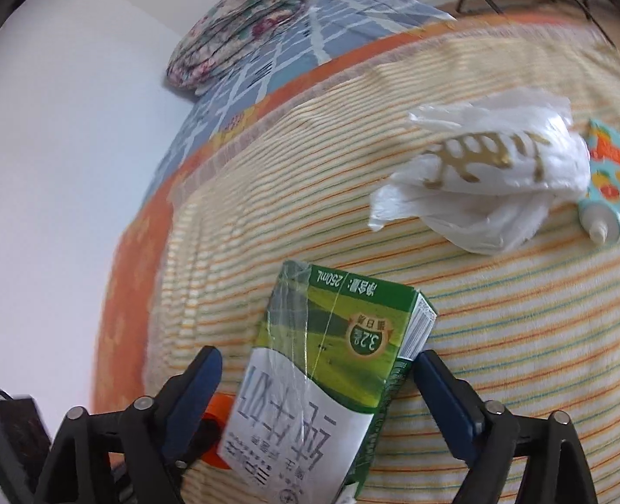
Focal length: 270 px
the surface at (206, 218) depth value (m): 0.274
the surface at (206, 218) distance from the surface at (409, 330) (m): 0.248
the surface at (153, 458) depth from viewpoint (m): 0.041
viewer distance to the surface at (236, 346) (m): 0.176
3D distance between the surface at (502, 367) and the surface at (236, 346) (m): 0.164
